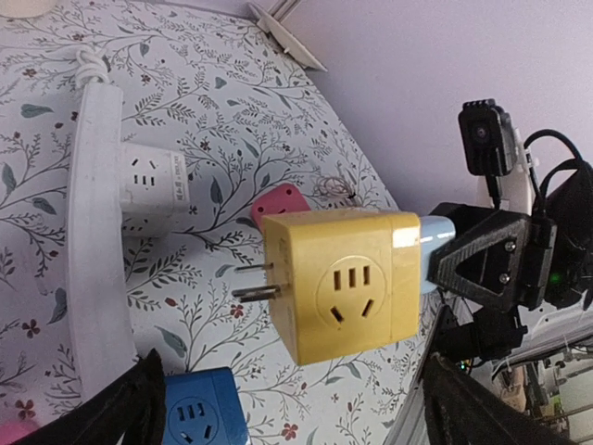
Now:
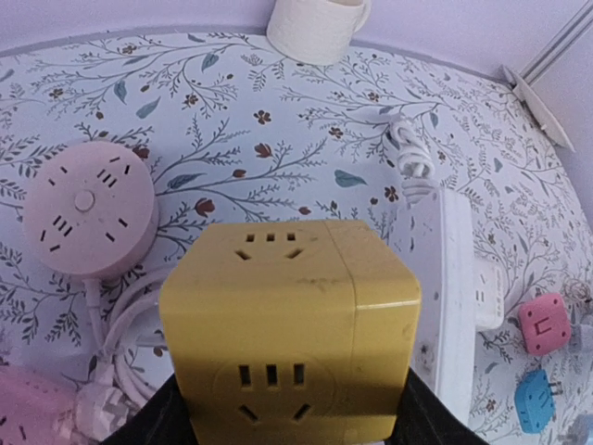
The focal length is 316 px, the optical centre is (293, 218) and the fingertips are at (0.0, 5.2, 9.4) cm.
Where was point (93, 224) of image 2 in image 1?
out of view
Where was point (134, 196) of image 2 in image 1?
out of view
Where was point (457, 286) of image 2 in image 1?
[90, 162]
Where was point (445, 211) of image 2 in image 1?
[86, 100]
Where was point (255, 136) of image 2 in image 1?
out of view
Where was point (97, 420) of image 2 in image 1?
out of view
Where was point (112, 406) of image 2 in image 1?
out of view
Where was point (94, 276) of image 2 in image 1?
out of view
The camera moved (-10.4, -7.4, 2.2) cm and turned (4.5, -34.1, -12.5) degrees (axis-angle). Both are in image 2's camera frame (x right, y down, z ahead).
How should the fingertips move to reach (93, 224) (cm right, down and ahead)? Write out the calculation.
In image 1: out of view, so can't triangulate
Depth by eye ≈ 17.6 cm
Right of the camera ≈ -12.9 cm
Down from the camera ≈ 0.4 cm
From the fingertips = (right, down, depth) - fingertips = (-12.9, 0.4, 17.6) - (0.0, 5.2, 9.4) = (-12.9, -4.8, 8.2) cm
Between the fingers? no
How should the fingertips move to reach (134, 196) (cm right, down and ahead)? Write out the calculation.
In image 1: out of view, so can't triangulate
Depth by eye ≈ 19.2 cm
Right of the camera ≈ -10.6 cm
Down from the camera ≈ -1.5 cm
From the fingertips = (right, down, depth) - fingertips = (-10.6, -1.5, 19.2) - (0.0, 5.2, 9.4) = (-10.6, -6.7, 9.8) cm
Between the fingers? no
